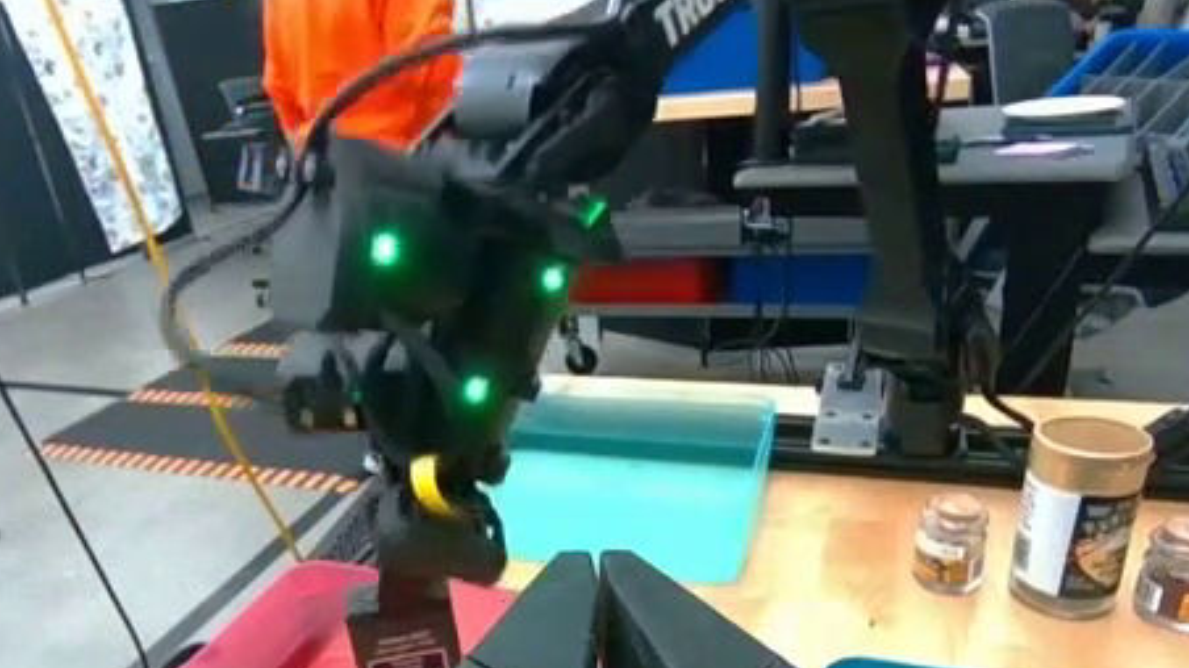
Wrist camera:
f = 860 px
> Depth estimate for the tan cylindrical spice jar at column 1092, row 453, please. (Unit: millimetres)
467 millimetres.
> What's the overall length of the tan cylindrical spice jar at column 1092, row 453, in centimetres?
12.1 centimetres.
